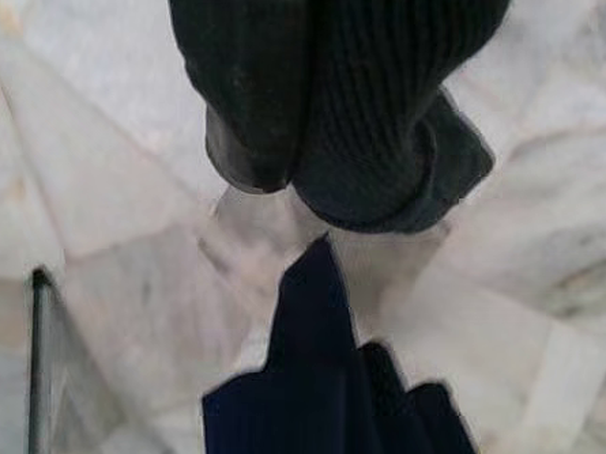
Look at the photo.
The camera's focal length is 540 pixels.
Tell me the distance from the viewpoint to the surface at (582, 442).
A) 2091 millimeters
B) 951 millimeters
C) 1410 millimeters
B
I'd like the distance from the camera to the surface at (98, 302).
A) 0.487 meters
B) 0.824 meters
B
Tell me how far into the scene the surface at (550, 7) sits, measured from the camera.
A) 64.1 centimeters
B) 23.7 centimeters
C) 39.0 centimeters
A
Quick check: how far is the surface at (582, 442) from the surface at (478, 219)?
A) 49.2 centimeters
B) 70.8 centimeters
A
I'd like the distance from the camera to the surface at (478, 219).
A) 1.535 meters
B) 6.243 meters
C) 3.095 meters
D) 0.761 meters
D
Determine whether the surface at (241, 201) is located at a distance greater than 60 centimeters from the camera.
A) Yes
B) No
A
